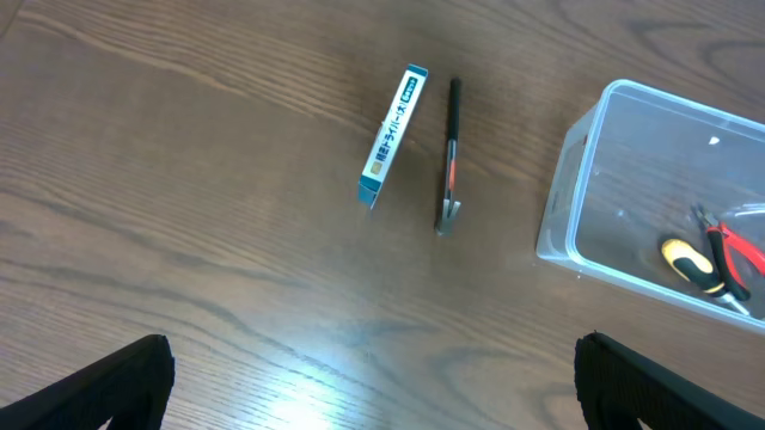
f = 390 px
Quick one: depth of the box located at (391, 130)?
(A) 37.0 centimetres (B) 18.4 centimetres
(A)
L/R offset to the box located at (391, 130) from the tips?
Right 0.6 centimetres
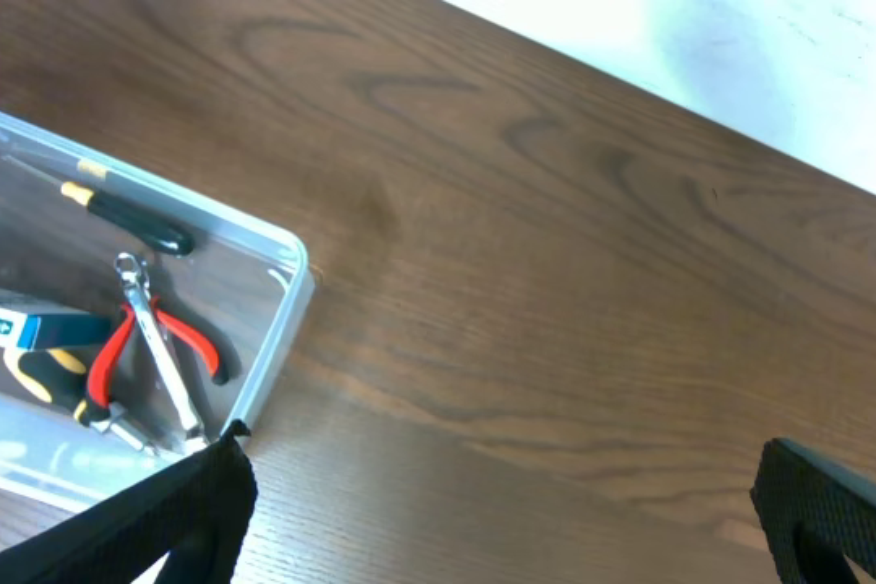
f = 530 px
Quick one: depth of the small metal wrench located at (132, 266)?
(A) 39.8 centimetres (B) 22.6 centimetres (C) 70.0 centimetres
(A)
L/R offset to the screwdriver located at (156, 232) from the tips?
(A) right 26.1 centimetres (B) left 26.1 centimetres
(B)
